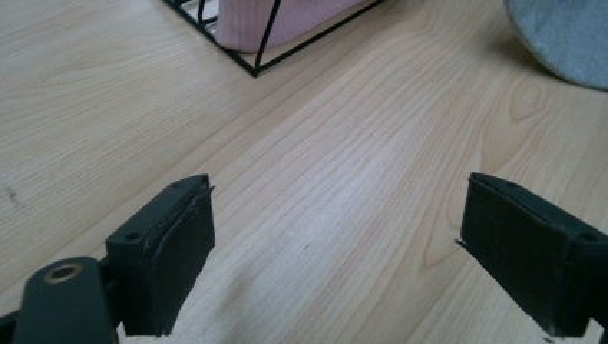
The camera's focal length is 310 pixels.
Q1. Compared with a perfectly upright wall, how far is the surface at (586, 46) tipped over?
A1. around 86 deg

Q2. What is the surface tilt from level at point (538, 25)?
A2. around 24 deg

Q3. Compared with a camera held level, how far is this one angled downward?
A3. around 59 deg

